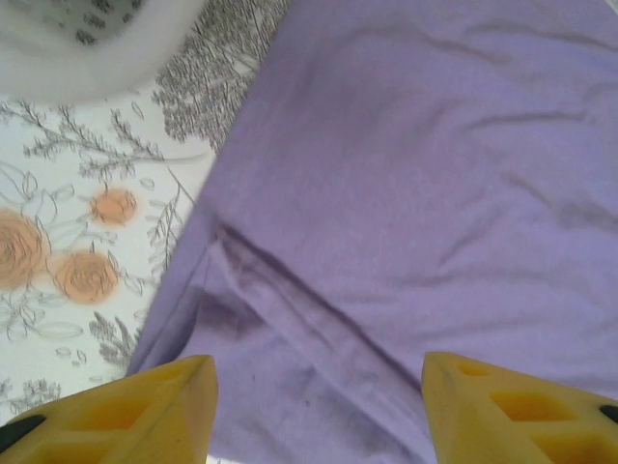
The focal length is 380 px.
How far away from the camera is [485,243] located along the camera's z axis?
254mm

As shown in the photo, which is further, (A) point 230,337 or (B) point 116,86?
(A) point 230,337

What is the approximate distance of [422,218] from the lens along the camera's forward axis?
24.2cm

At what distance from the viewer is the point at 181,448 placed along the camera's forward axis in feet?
0.237

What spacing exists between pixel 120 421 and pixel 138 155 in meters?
0.159

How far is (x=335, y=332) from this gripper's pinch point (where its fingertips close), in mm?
139

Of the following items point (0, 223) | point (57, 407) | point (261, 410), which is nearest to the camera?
point (57, 407)

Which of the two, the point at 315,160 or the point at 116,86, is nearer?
the point at 116,86

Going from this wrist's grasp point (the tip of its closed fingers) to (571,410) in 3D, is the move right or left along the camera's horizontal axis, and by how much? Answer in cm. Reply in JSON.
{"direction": "right", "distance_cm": 4.2}

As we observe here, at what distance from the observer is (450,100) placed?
245 millimetres

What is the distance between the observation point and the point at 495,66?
253mm

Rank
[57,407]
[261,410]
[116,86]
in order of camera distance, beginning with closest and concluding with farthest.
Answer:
[57,407]
[116,86]
[261,410]

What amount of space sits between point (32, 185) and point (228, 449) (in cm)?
17.7

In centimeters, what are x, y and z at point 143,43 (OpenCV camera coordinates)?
(-4.6, -5.1, 10.1)

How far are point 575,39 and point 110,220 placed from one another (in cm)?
33.3

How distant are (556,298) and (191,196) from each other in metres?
0.261

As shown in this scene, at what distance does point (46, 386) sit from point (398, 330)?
19.8 centimetres

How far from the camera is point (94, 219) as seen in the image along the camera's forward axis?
19.5 cm

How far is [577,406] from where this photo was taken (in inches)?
2.51

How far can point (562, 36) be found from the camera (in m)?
0.266

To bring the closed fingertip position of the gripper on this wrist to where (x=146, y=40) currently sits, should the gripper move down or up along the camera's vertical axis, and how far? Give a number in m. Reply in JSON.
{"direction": "up", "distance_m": 0.087}

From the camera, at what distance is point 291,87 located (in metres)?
0.219

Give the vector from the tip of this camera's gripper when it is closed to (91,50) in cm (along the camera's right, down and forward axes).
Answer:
(-6.0, -8.2, 0.4)

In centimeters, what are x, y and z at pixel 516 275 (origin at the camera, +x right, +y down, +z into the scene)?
(14.2, 3.0, 26.1)

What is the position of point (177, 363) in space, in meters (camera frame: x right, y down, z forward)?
(-0.031, 0.030, 0.085)

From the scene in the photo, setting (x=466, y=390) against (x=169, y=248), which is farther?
(x=169, y=248)

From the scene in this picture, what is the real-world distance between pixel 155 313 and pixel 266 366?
0.227 feet
